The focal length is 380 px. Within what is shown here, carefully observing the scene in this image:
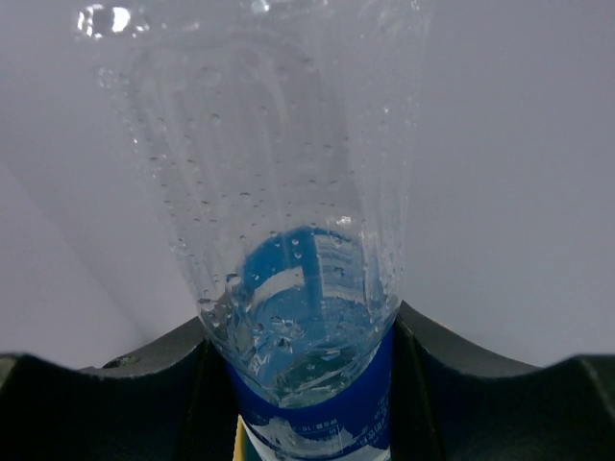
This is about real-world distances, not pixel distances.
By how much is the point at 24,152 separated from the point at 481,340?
768mm

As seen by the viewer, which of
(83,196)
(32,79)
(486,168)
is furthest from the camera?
(83,196)

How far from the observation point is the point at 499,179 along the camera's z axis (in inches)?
14.32

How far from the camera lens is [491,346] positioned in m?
0.51

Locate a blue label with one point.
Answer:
[307, 289]

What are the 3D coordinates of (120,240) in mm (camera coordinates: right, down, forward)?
(-353, 7, 682)

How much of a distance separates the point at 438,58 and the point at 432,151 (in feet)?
0.28

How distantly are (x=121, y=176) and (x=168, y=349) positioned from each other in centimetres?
56.6

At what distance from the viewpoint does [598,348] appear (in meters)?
0.44

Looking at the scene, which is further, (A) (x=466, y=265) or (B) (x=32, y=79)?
(B) (x=32, y=79)

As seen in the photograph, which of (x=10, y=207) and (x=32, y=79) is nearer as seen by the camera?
(x=32, y=79)

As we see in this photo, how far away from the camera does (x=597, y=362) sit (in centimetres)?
3.4

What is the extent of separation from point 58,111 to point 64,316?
429 mm

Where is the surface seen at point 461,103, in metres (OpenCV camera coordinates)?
(0.132, -0.120, 0.338)

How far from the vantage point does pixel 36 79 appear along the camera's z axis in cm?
51.0

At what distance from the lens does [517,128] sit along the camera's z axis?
0.33 m

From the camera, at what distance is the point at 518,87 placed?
12.33 inches

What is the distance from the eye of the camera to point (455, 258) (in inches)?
17.24
